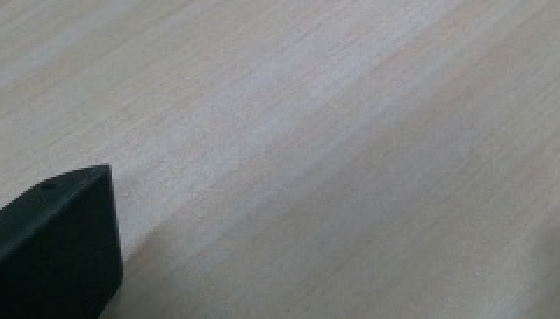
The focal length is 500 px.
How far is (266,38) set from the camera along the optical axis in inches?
4.84

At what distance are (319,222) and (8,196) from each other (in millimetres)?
65

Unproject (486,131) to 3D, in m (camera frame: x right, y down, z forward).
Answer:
(0.046, -0.006, 0.108)

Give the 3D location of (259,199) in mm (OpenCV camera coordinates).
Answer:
(-4, 8, 105)

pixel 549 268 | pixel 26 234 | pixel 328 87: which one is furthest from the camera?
pixel 328 87

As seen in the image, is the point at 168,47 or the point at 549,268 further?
the point at 168,47

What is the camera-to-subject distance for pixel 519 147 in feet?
0.348

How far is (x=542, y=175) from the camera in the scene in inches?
4.06

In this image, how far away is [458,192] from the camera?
0.103 metres

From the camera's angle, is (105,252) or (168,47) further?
(168,47)

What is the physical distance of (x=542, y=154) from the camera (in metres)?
0.105

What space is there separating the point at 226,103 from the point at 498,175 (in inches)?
2.43

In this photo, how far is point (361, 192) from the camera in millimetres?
105

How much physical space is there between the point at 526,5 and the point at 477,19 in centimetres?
1.4

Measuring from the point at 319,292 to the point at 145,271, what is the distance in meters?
0.034

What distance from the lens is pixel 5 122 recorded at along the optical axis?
0.385 ft

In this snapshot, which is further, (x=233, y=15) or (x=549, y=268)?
(x=233, y=15)

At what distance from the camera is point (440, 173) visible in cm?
10.5

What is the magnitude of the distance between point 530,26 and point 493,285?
6.6cm

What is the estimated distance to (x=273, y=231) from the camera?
10.2 centimetres

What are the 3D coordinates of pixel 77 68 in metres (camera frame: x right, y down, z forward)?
(-0.048, -0.022, 0.122)

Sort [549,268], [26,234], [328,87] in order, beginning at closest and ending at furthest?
[26,234] < [549,268] < [328,87]

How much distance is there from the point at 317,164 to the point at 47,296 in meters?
0.058
